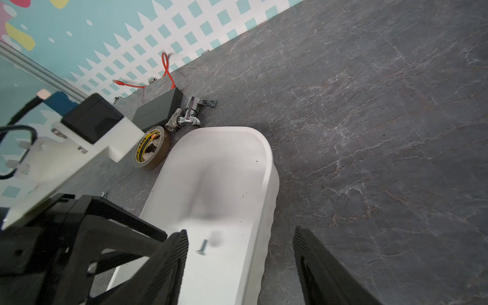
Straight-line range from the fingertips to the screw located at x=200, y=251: 6.4 in.
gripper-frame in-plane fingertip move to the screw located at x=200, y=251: Left 2.1 in, then down 5.1 in.
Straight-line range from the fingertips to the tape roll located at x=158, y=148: 12.7 in.
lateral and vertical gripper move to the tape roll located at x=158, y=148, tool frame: Left 7.0 in, then down 3.0 in.
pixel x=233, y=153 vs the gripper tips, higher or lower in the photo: Higher.
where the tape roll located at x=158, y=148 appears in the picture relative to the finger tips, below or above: Above.
